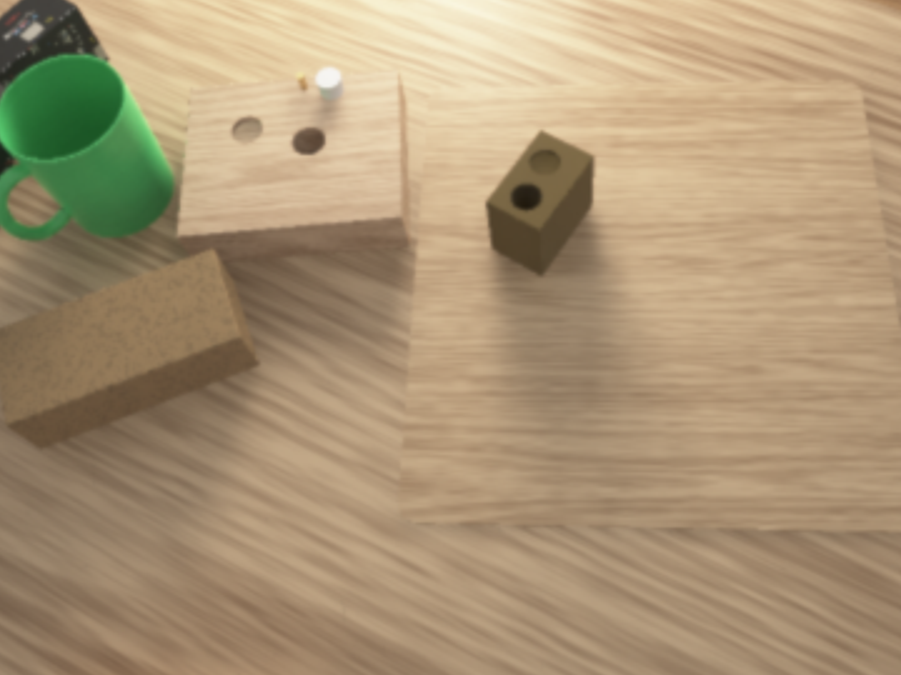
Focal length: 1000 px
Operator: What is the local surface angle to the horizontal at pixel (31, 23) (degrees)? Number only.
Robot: 1
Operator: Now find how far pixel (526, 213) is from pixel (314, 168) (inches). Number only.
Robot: 6
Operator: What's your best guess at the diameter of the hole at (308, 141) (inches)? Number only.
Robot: 1
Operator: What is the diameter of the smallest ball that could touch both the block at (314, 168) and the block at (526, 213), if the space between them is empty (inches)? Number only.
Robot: 2
